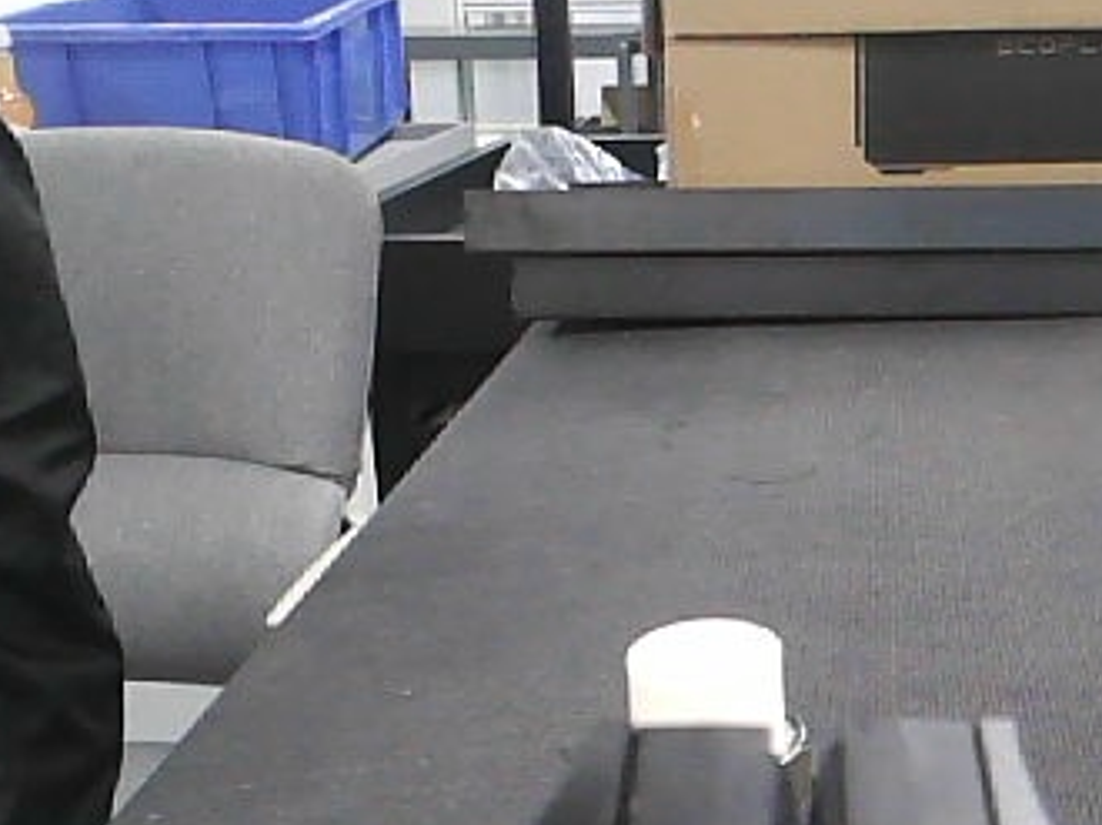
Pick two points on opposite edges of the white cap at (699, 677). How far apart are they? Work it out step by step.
Actual span ≈ 3.4 cm
Endpoints: (627, 662), (787, 695)
Span in the image = √((787 - 627)² + (695 - 662)²) = 163 px
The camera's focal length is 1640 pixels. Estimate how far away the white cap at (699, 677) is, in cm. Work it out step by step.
Distance = focal length · actual span / span in the image = 1640 · 3.4 / 163 = 34.2 cm
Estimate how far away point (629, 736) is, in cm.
11.3
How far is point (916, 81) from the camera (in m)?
0.942
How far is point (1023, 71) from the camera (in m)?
0.939
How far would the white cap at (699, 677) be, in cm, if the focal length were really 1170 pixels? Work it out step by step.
Distance = focal length · actual span / span in the image = 1170 · 3.4 / 163 = 24.4 cm
